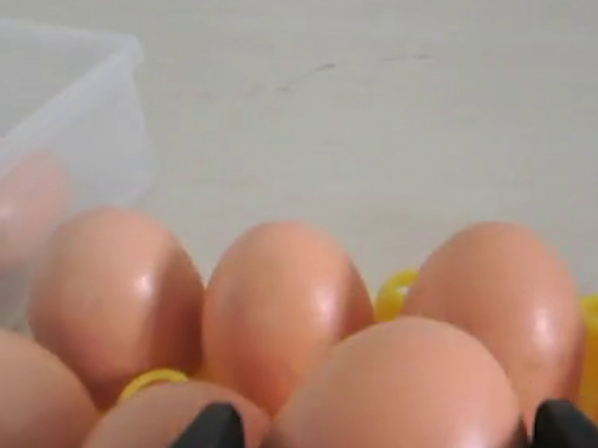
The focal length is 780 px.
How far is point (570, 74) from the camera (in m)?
0.37
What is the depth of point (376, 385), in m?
0.10
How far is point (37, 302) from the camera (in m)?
0.19
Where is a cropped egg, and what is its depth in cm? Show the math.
Position in the image: (287, 295)
Edge pixels: (206, 372), (341, 246)
Size in pixels = √((341 - 206)² + (372 - 246)²) = 185 px
Physical size ≈ 4.3 cm
Distance from the camera = focal length · physical size / size in pixels = 780 · 4.3 / 185 = 18.1 cm
